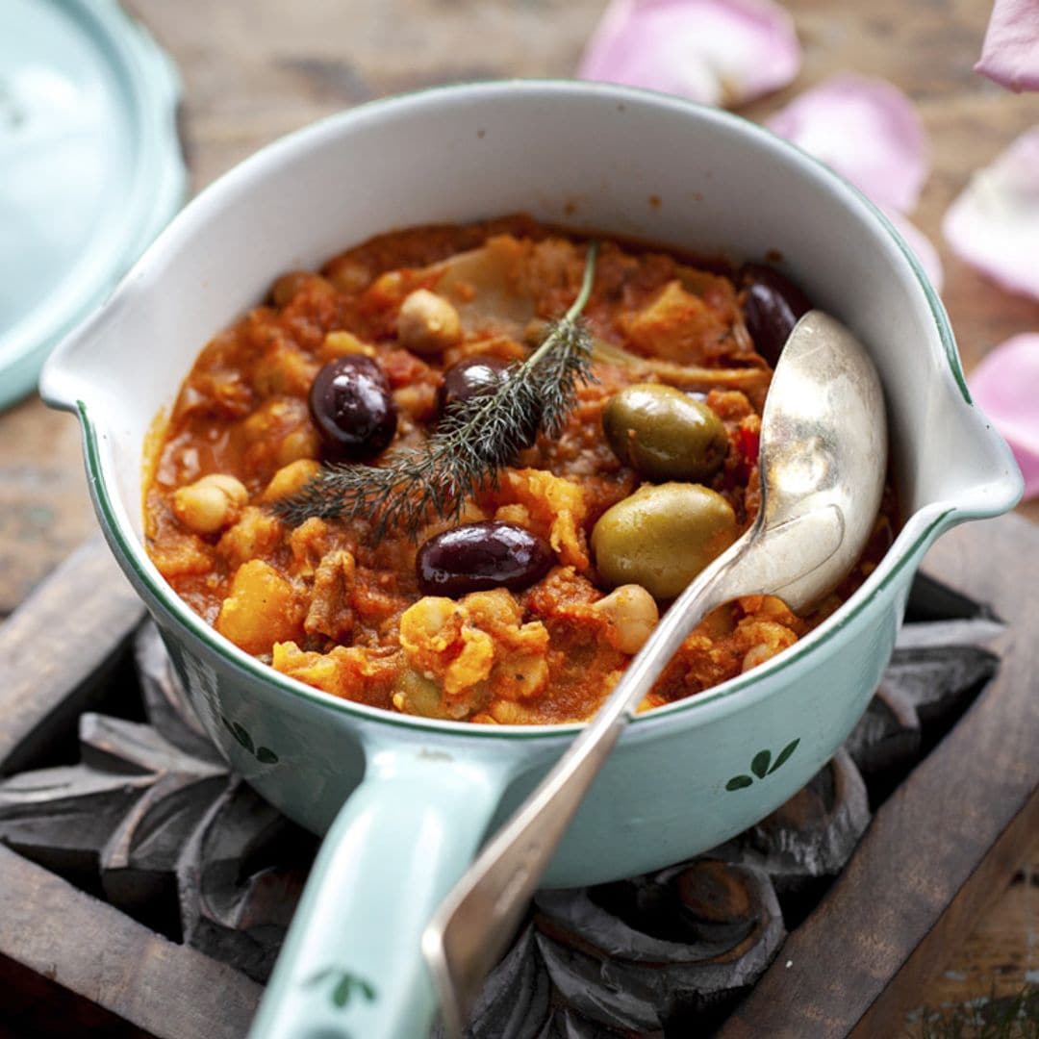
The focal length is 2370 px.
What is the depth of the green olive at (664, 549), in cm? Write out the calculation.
Edges: (591, 537), (737, 537)
Actual size ≈ 2.5 cm
Size in the image = 737 - 591 = 146 px
Depth = focal length * actual size / size in the image = 2370 * 2.5 / 146 = 40.6 cm
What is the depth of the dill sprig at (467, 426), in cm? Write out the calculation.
Edges: (277, 514), (598, 248)
Actual size ≈ 7.5 cm
Size in the image = sqrt((598 - 277)^2 + (514 - 248)^2) = 417 px
Depth = focal length * actual size / size in the image = 2370 * 7.5 / 417 = 42.6 cm
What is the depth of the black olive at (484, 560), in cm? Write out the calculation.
Edges: (416, 568), (554, 555)
Actual size ≈ 2.4 cm
Size in the image = sqrt((554 - 416)^2 + (568 - 555)^2) = 139 px
Depth = focal length * actual size / size in the image = 2370 * 2.4 / 139 = 40.9 cm
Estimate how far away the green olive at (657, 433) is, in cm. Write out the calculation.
Edges: (604, 434), (728, 434)
Actual size ≈ 2.2 cm
Size in the image = 728 - 604 = 124 px
Depth = focal length * actual size / size in the image = 2370 * 2.2 / 124 = 42.0 cm
